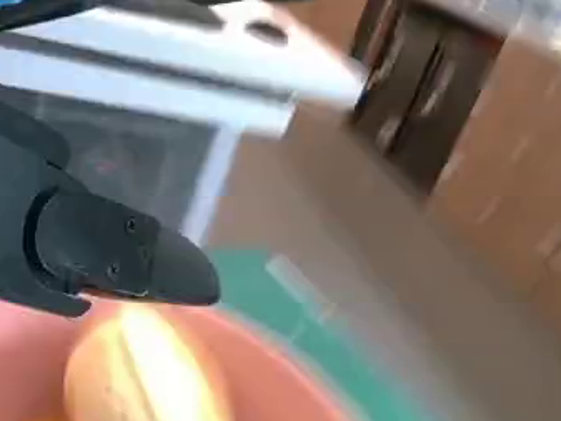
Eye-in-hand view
Q1. point (500,17) vs point (183,396), which is further away
A1. Point (500,17).

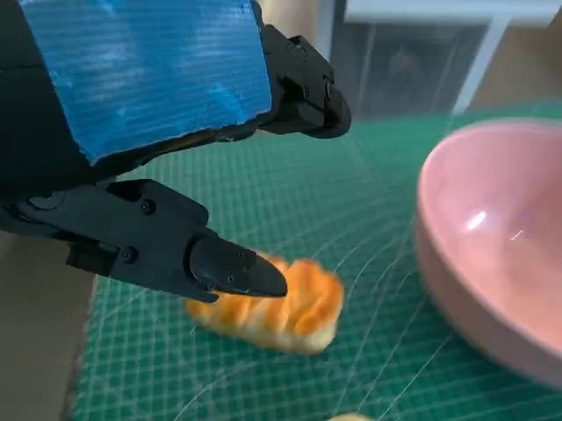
Q2. point (349,307) vs point (358,175), which is further away
A2. Point (358,175).

